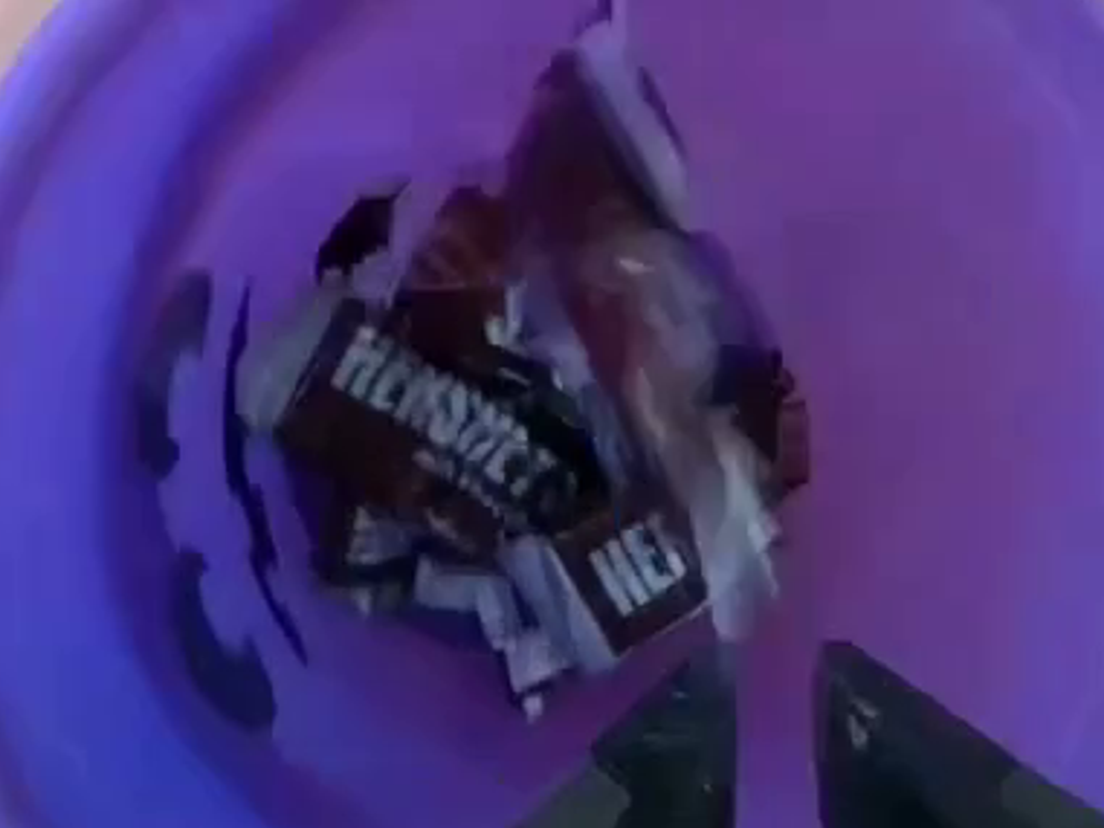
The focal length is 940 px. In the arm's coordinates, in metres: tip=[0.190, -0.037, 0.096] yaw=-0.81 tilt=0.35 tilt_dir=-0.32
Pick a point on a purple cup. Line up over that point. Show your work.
Purple cup: pixel (1038, 374)
Going straight down, the gripper lands at: (644, 569)
Error right in the picture: about 0.046 m
Error up in the picture: about 0.035 m
Picture right, in the arm's axes = (cos(yaw), sin(yaw)) = (cos(-0.81), sin(-0.81)) = (0.689, -0.724)
Picture up, in the arm's axes = (-sin(yaw), cos(yaw)) = (0.724, 0.689)
Move = error right * picture right + error up * picture up = 0.046 * (0.689, -0.724) + 0.035 * (0.724, 0.689) = (0.057, -0.009) m
Target = tip + move = (0.190, -0.037) + (0.057, -0.009) = (0.247, -0.046) m
Length of the move = sqrt(0.057^2 + (-0.009)^2) = 0.058 m
Already lined up (within 0.02 m)? 0.058 >= 0.02, so no
